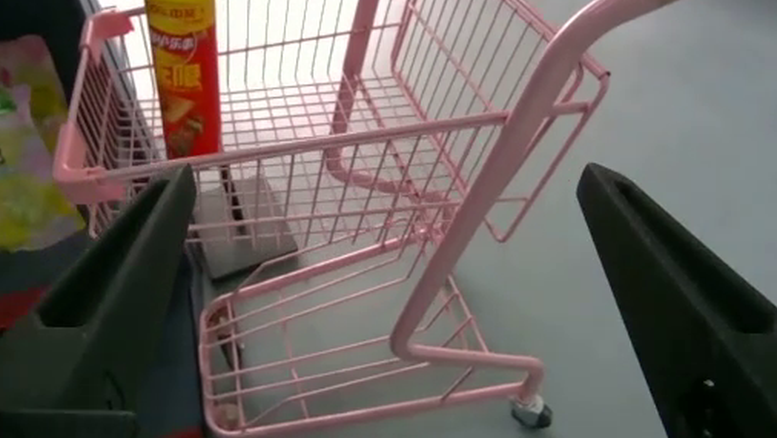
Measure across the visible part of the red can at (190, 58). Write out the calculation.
Real size ≈ 6.2 cm
Edges: (153, 64), (217, 54)
Size in pixels = √((217 - 153)² + (64 - 54)²) = 65 px
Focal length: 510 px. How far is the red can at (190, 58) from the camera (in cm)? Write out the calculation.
Distance from the camera = focal length × real size / size in pixels = 510 × 6.2 / 65 = 48.6 cm
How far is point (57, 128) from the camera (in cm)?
65.7
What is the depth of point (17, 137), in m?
0.543
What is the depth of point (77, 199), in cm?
40.8
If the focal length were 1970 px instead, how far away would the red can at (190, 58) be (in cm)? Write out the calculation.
Distance from the camera = focal length × real size / size in pixels = 1970 × 6.2 / 65 = 187.9 cm
